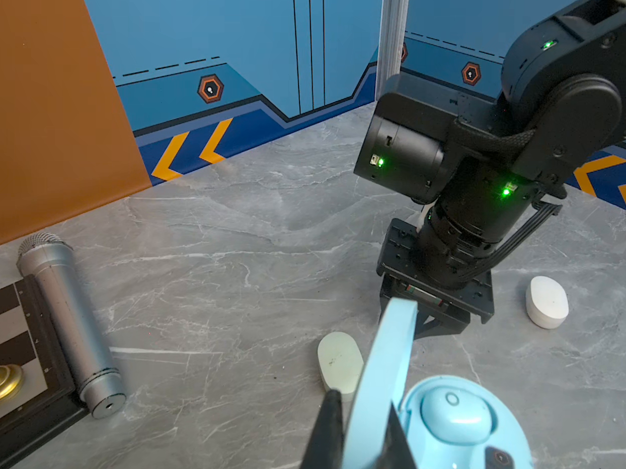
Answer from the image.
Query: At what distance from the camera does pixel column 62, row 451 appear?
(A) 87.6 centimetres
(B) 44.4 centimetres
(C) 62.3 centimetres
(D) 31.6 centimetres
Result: (D)
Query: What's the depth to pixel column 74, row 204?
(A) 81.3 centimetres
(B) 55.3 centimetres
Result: (B)
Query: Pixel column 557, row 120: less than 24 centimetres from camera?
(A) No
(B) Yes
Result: (B)
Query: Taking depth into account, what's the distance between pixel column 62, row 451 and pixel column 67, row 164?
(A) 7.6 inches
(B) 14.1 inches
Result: (B)
